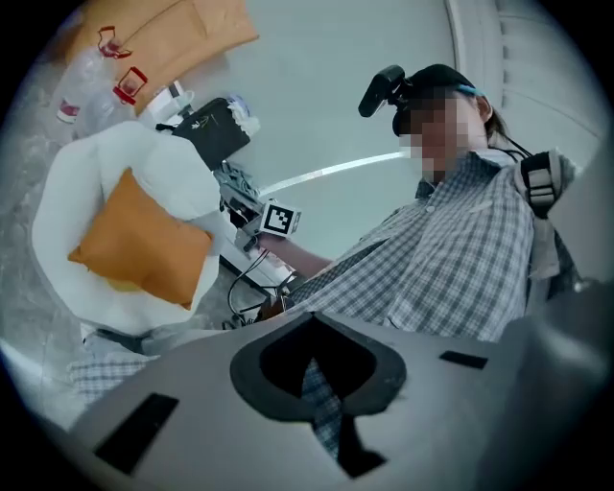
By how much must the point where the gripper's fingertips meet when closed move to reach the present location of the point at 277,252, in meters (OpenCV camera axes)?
(-0.083, -0.031, 0.232)

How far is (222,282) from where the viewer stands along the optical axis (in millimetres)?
1329

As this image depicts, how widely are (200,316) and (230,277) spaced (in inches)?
19.84

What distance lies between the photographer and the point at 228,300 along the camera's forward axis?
1.317m

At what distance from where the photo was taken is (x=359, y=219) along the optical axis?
1482 mm

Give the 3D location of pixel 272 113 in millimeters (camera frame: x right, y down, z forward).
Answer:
(-223, -802, 705)

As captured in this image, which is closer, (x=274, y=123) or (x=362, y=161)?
(x=274, y=123)

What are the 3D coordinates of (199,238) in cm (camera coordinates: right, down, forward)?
(-52.2, -2.4, 59.3)

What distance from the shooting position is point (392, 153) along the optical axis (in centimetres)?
100.4

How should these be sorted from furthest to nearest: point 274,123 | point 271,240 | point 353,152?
point 353,152 → point 274,123 → point 271,240

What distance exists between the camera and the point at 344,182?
1.167 m

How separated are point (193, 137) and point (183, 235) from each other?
53.2cm

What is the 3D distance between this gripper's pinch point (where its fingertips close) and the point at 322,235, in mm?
1481

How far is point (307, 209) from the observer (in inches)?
51.79

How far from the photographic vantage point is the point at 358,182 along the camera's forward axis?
3.872 ft

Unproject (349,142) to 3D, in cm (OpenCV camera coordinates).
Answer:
(29.7, -74.3, 92.1)

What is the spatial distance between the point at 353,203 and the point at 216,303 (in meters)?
1.634

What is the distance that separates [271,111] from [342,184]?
30.36 inches

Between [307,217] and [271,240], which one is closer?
[271,240]

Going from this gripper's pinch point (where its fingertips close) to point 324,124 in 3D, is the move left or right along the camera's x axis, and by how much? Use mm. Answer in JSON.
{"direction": "right", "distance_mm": 96}

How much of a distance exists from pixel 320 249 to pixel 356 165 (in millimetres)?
1011

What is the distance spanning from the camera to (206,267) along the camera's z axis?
2.248 feet

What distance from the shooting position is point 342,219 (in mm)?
1449

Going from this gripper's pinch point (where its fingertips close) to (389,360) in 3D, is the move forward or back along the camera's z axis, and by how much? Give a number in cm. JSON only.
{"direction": "back", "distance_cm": 6.2}

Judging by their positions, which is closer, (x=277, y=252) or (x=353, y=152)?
(x=277, y=252)

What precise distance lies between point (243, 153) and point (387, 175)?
119.6 centimetres

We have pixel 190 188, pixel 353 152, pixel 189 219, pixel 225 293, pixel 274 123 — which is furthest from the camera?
pixel 225 293
